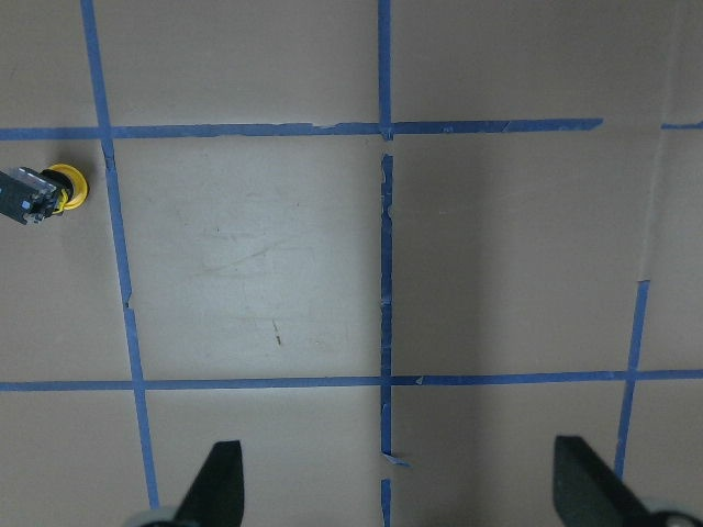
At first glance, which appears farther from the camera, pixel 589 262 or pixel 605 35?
pixel 589 262

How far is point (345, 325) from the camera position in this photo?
482 millimetres

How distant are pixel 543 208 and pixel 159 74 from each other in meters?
0.349

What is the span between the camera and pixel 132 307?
0.475 m

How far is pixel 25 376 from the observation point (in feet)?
1.614

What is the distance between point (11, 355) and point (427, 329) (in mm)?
400

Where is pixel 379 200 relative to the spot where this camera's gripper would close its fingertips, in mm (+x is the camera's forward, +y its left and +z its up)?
(290, -9, 114)

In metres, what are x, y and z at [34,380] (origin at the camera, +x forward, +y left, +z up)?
(0.493, 0.314, -0.115)

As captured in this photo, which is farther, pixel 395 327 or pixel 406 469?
pixel 406 469

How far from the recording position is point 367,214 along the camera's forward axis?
45.4 cm

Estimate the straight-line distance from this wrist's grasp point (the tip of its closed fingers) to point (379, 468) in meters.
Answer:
0.396

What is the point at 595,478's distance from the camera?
12.0 centimetres

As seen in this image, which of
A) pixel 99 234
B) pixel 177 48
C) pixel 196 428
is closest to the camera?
pixel 177 48

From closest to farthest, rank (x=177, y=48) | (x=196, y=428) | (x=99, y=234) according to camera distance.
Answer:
1. (x=177, y=48)
2. (x=99, y=234)
3. (x=196, y=428)

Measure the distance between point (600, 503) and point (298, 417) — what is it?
41.9 centimetres

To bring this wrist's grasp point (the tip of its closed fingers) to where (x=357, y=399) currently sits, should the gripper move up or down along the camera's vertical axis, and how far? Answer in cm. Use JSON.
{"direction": "down", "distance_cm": 7.7}

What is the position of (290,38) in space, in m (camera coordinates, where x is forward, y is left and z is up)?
(0.414, 0.054, 0.183)

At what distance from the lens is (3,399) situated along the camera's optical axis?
498mm

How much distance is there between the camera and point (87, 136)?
0.433 meters

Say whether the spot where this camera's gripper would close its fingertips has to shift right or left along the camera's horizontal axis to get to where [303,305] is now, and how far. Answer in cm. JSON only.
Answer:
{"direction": "left", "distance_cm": 6.1}

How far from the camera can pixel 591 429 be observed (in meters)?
0.517

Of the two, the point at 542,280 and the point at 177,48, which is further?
the point at 542,280

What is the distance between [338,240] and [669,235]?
0.991ft

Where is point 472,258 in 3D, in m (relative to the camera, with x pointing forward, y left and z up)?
(0.466, -0.107, 0.004)

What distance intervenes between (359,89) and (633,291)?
0.314 meters

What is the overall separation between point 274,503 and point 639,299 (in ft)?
1.380

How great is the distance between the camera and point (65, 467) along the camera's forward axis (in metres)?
0.520
